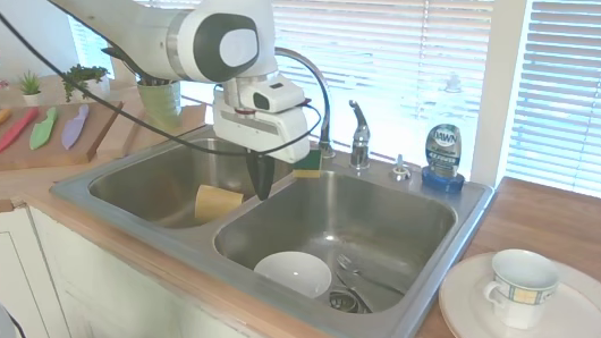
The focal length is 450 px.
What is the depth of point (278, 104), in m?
0.614
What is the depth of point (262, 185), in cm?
73.6
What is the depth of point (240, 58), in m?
0.569
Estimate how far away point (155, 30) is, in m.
0.562
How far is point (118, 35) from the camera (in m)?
0.564
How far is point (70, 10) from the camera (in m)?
0.504
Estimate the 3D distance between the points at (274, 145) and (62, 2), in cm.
31.7
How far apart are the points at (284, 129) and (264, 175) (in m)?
0.127
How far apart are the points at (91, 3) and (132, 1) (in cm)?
6.7
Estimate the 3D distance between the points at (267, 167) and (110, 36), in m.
0.294
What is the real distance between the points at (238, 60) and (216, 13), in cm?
6.2
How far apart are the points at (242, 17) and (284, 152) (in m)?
0.196
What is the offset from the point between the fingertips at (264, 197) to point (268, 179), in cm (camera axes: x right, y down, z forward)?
0.8, -3.2, -2.5
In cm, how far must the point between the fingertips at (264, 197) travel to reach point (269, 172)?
5.4
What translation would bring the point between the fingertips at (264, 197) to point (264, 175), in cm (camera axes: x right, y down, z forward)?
0.4, -4.0, -3.6
